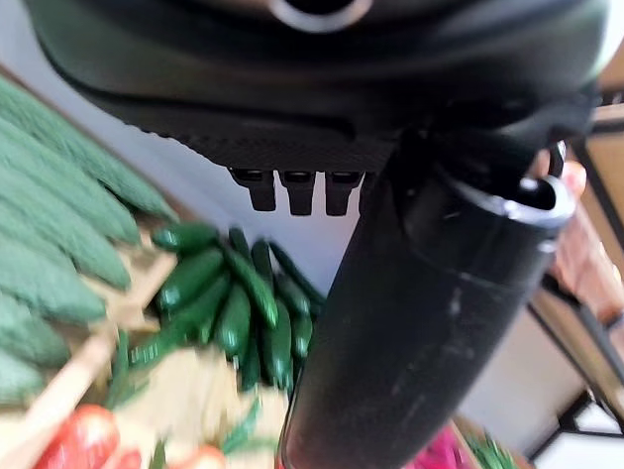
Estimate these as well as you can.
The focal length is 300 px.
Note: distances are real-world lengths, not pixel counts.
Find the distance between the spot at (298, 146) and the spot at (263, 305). Estimated: 15.1 inches.
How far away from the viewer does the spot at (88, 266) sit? Estimated at 12.2 inches.
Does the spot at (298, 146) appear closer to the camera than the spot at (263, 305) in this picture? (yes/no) yes
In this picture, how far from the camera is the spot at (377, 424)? Its depth is about 2.7 inches.
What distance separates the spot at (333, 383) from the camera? The camera is 2.8 inches from the spot at (333, 383).
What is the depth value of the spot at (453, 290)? Around 2.0 inches.
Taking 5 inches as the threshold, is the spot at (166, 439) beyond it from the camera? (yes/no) yes
